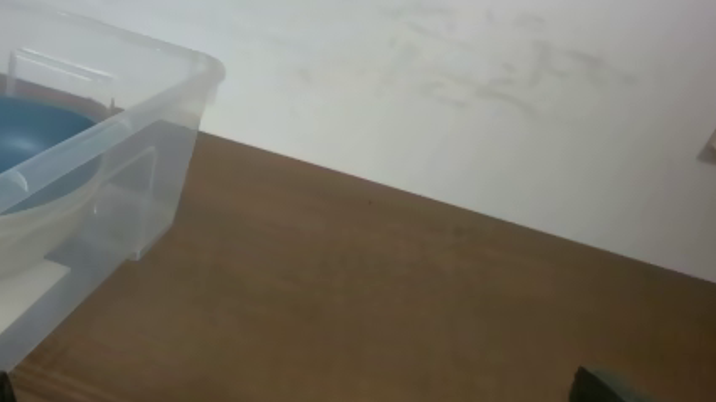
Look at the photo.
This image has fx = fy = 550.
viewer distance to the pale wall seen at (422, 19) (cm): 57.7
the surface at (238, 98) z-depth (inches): 24.3
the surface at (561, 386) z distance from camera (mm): 412
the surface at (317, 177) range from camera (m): 0.607
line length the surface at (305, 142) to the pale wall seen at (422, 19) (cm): 18.3
